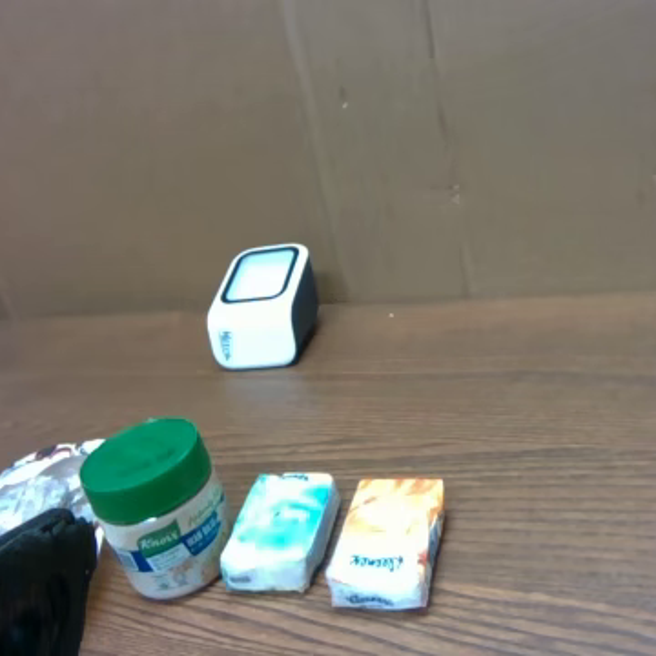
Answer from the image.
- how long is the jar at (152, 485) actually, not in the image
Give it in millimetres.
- Roughly 99 mm.
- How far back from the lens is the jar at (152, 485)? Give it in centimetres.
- Roughly 30.2 cm.
